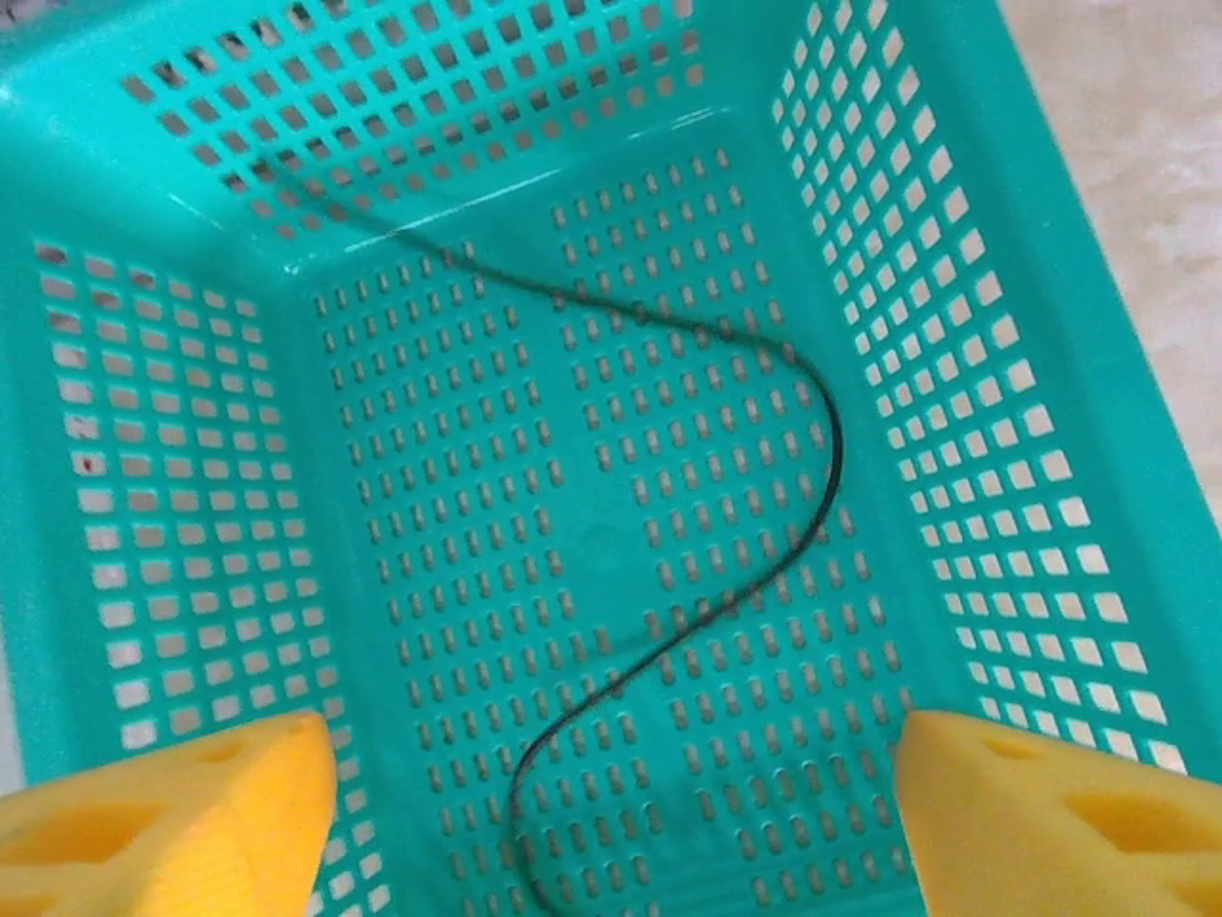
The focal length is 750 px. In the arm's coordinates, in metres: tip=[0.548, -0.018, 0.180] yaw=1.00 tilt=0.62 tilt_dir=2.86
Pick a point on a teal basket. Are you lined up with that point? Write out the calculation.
Teal basket: pixel (325, 469)
Spot straight below the gripper: (710, 640)
Error right in the image ≈ -0.140 m
Error up in the image ≈ 0.061 m
Image right, in the arm's axes = (cos(yaw), sin(yaw)) = (cos(1.00), sin(1.00)) = (0.540, 0.841)
Image up, in the arm's axes = (-sin(yaw), cos(yaw)) = (-0.841, 0.540)
Move = error right × image right + error up × image up = -0.140 × (0.540, 0.841) + 0.061 × (-0.841, 0.540) = (-0.127, -0.085) m
Goal = tip + move = (0.548, -0.018) + (-0.127, -0.085) = (0.421, -0.103) m
Length of the move = √((-0.127)² + (-0.085)²) = 0.153 m
Lined up (within 0.02 m)? 0.153 ≥ 0.02, so no
